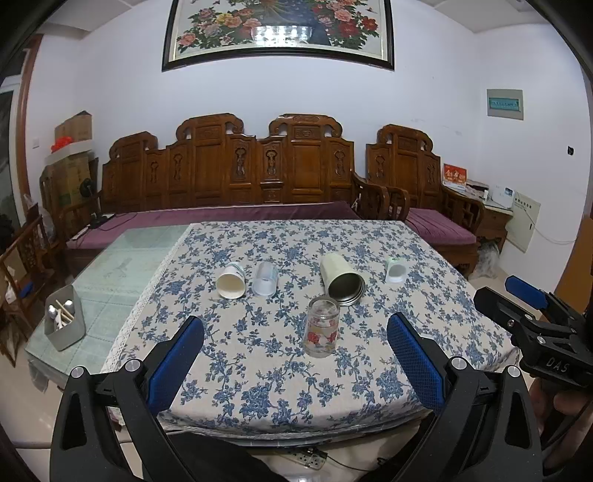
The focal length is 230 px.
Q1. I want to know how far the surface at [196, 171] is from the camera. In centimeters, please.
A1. Somewhere near 147.3 centimeters.

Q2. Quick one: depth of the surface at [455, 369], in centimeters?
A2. 6.2 centimeters or so.

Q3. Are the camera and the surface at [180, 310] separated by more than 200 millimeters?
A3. yes

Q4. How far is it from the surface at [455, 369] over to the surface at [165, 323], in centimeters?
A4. Just about 52.1 centimeters.

